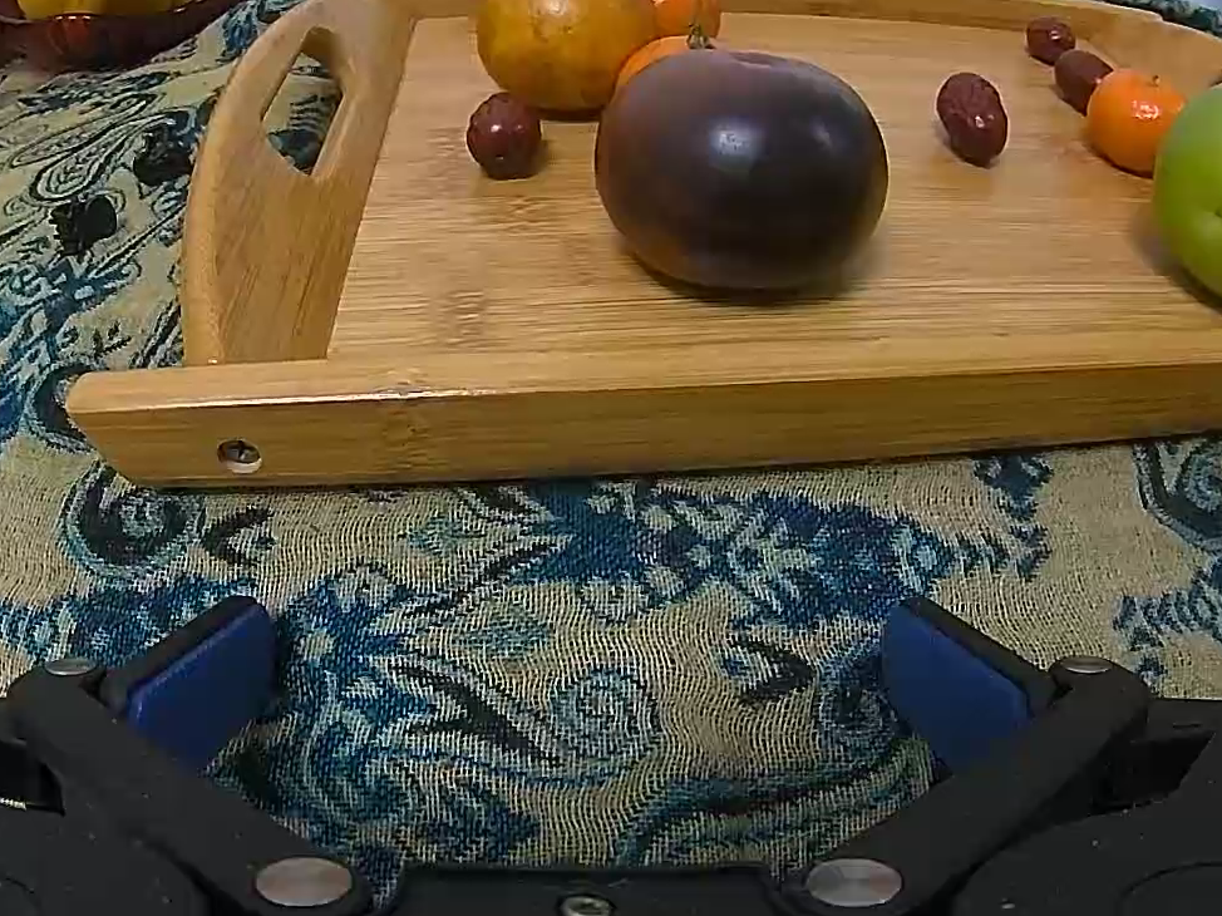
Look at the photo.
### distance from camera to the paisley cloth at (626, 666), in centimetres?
15 centimetres

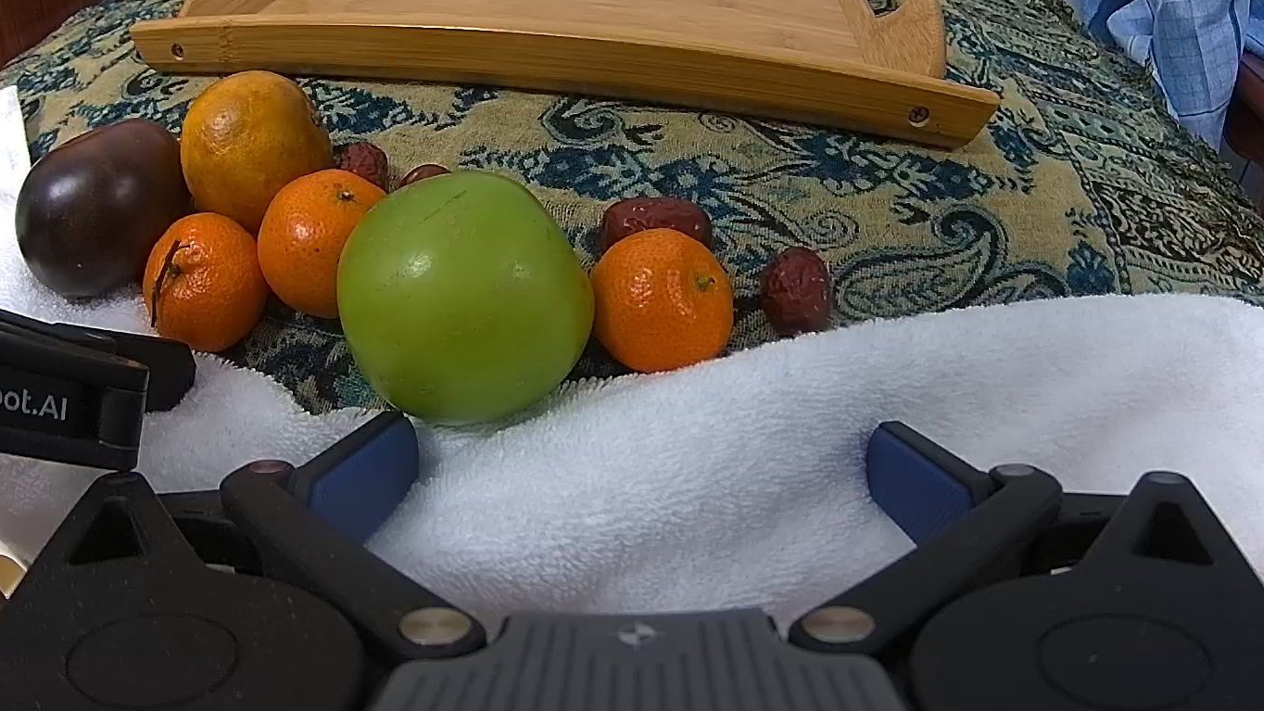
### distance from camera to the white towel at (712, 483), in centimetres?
13 centimetres

